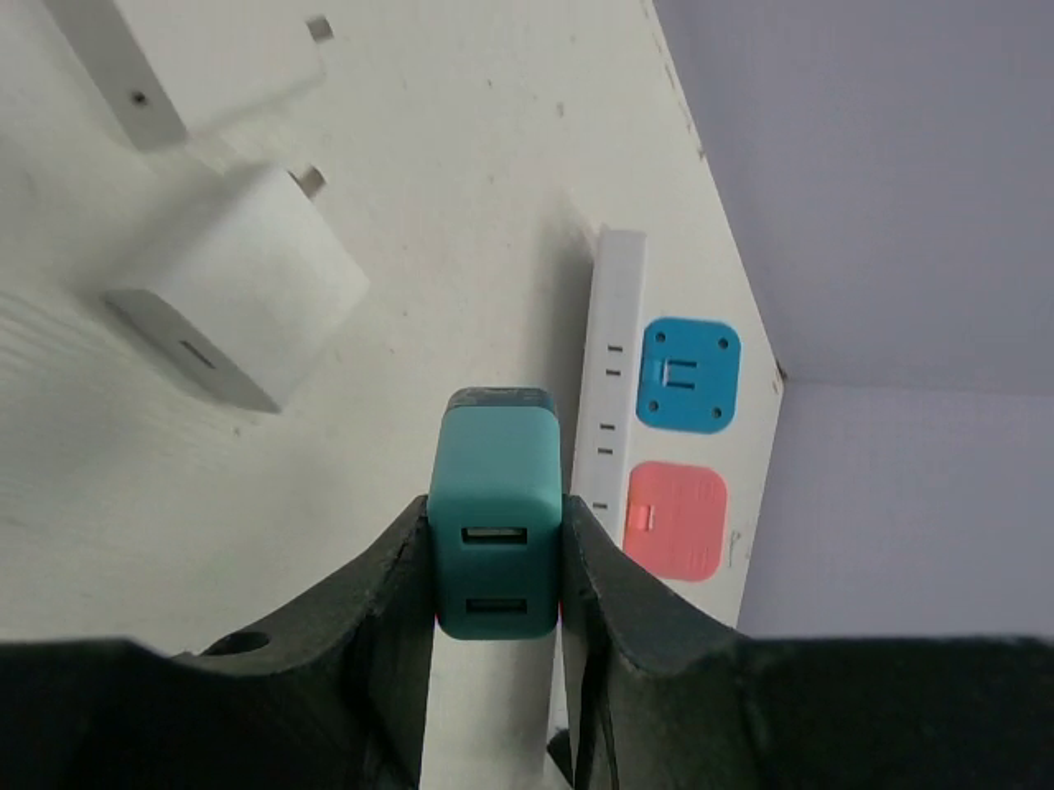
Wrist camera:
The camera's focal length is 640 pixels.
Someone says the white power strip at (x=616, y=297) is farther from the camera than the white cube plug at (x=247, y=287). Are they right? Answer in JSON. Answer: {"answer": "yes"}
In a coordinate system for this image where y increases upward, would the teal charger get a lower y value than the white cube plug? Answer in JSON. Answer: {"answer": "yes"}
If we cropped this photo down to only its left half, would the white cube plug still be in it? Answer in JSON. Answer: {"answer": "yes"}
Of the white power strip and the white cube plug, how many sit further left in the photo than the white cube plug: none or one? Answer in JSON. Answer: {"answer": "none"}
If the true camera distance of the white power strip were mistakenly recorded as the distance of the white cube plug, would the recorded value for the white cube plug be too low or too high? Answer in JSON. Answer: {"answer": "too high"}
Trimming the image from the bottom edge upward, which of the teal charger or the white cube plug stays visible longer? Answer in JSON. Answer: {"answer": "the white cube plug"}
